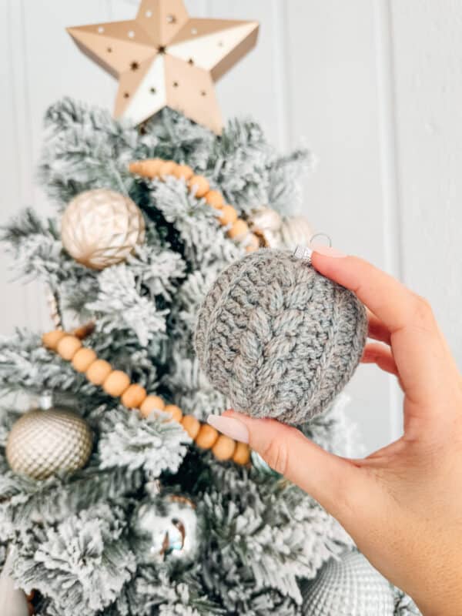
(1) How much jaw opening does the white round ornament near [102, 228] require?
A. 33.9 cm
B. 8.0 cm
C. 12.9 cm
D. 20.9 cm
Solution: B.
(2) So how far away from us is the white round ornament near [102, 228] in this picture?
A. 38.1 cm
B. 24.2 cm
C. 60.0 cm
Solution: C.
